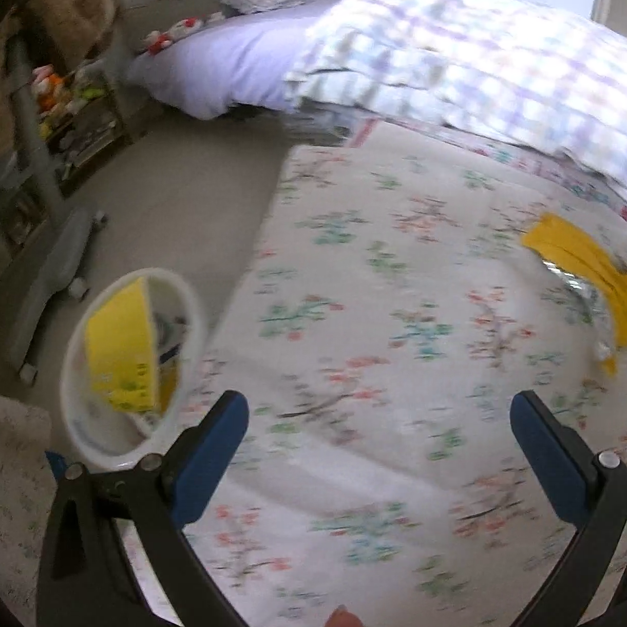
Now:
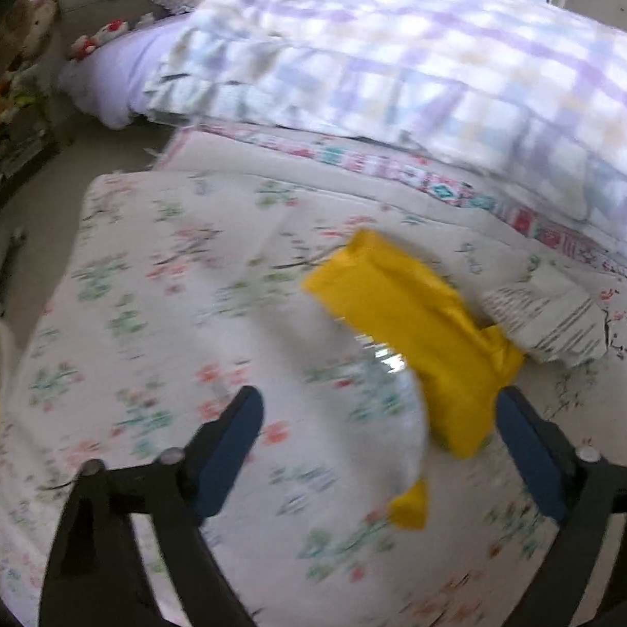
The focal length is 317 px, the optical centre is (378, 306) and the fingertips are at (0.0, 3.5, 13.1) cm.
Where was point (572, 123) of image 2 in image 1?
out of view
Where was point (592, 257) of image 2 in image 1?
out of view
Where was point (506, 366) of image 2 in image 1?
out of view
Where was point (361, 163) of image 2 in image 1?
[523, 164]
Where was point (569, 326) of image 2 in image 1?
out of view
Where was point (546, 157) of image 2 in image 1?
out of view
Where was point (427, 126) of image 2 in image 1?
[577, 145]
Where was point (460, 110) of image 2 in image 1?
[595, 136]
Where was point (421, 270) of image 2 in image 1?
[587, 238]
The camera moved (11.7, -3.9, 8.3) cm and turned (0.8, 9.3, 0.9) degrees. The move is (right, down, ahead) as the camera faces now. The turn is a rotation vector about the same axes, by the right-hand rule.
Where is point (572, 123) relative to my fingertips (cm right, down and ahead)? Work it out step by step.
In image 1: out of view, so can't triangulate
Depth by eye ≈ 15.1 cm
Right of the camera ≈ 12.5 cm
Down from the camera ≈ -11.9 cm
From the fingertips = (right, down, depth) - fingertips = (12.5, -11.9, 15.1) - (0.0, 3.5, 13.1) = (12.5, -15.4, 2.0) cm
Between the fingers? no
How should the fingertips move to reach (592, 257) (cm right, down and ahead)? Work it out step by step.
In image 1: out of view, so can't triangulate
Depth by eye ≈ 22.4 cm
Right of the camera ≈ 18.3 cm
Down from the camera ≈ -4.2 cm
From the fingertips = (right, down, depth) - fingertips = (18.3, -4.2, 22.4) - (0.0, 3.5, 13.1) = (18.3, -7.7, 9.3) cm
Between the fingers? no
